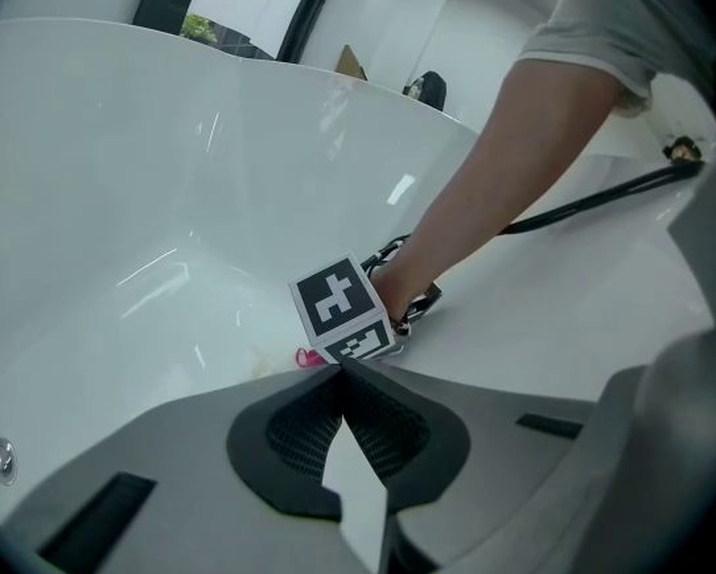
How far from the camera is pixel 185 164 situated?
0.778ft

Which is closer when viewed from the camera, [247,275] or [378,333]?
[378,333]

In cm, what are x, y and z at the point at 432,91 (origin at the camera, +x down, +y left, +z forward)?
(-127.8, -54.4, 95.3)

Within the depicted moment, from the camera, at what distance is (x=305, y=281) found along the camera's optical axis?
0.153 metres

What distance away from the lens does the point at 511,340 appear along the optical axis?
0.988ft

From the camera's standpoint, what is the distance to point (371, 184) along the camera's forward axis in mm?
292

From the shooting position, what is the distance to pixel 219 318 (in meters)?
0.294

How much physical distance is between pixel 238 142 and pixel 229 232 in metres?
0.172

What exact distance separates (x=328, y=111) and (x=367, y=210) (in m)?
0.180

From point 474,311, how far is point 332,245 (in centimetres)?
27.8

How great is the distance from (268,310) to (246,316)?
0.042 metres

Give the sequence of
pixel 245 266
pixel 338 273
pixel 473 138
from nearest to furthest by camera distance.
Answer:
1. pixel 338 273
2. pixel 473 138
3. pixel 245 266

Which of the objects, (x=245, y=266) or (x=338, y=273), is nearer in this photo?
(x=338, y=273)

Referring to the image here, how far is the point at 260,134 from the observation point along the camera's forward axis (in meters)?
0.265

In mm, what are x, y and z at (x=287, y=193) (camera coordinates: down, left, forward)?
(-158, 119, 303)

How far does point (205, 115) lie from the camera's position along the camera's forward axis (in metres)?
0.220

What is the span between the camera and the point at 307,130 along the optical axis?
26.2 centimetres

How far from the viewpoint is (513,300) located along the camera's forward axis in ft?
1.028

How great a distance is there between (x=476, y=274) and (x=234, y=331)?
0.426 meters

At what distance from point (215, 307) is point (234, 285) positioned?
0.176ft

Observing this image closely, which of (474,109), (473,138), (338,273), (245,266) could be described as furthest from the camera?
(474,109)

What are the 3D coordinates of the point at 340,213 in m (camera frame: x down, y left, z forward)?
(-0.120, 0.028, 0.312)

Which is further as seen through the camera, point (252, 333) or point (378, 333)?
point (252, 333)
